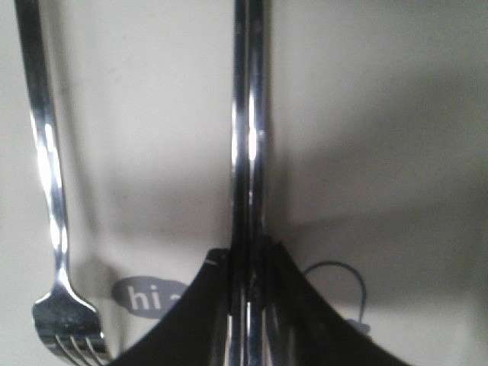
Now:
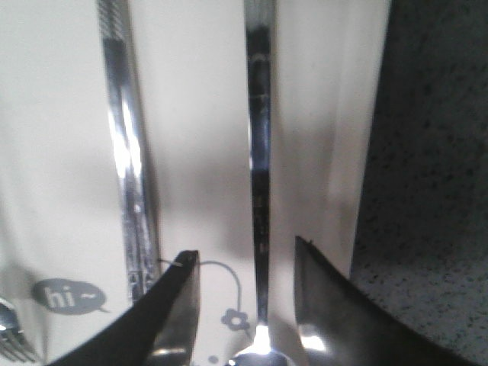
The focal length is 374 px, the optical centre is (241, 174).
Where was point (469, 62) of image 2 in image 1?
out of view
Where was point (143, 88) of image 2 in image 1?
[272, 46]
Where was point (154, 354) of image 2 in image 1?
on the gripper
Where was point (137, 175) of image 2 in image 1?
[252, 156]
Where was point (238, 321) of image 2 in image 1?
hidden
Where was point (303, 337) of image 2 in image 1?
on the gripper
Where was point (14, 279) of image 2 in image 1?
[92, 276]
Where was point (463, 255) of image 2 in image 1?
out of view
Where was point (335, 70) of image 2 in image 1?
out of view
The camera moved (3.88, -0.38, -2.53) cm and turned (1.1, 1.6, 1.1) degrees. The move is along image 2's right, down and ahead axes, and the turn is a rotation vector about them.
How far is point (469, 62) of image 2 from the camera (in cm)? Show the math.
Same point in image 1: out of view, so can't triangulate
Depth by eye ≈ 12.3 cm
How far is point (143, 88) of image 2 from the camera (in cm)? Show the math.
Same point in image 1: (272, 46)
Lens distortion: small
Without the rotation = (272, 46) rotated by (-1.1, -1.6, -1.1) degrees = (259, 54)
Shift in x = 259 − 143 = 116 px
Pixels from centre = 259 − 241 = 18 px
Depth = (focal length × move right − pixels from centre × move ahead) / shift = (374 × 3.88 − 18 × (-2.53)) / 116 = (1451.12 − (-45.54)) / 116 = 1496.66 / 116 = 12.9 cm
